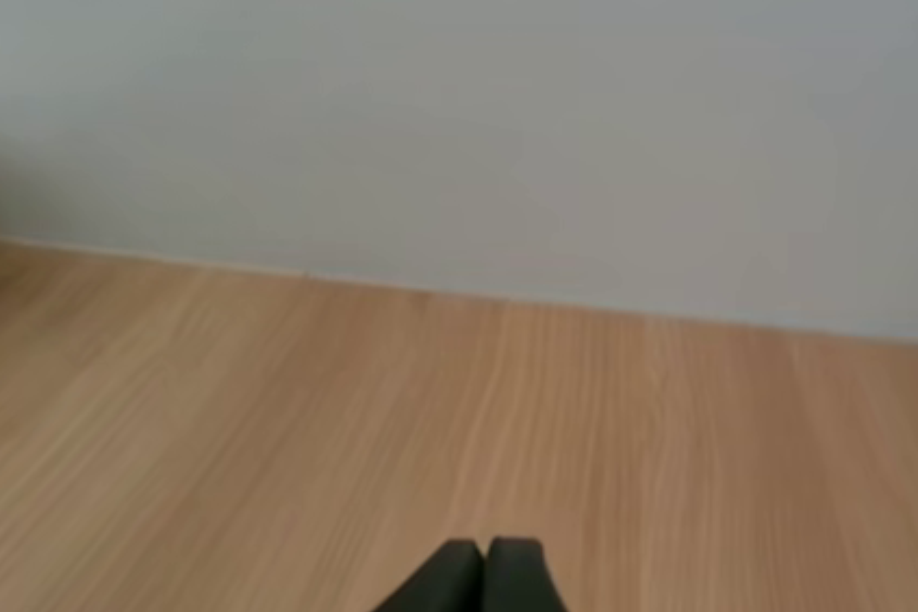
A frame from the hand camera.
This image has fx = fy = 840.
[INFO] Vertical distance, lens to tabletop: 0.234 m.
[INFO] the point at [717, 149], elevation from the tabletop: 0.103 m.
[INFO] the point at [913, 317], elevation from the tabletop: 0.016 m.
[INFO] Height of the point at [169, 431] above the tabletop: 0.000 m.
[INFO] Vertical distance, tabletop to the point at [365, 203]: 0.050 m.
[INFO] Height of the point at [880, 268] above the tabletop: 0.045 m.
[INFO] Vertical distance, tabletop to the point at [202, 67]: 0.117 m.
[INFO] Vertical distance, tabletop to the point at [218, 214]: 0.034 m.
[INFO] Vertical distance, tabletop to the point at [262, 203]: 0.043 m.
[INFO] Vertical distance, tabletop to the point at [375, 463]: 0.000 m.
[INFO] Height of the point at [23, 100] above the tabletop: 0.089 m.
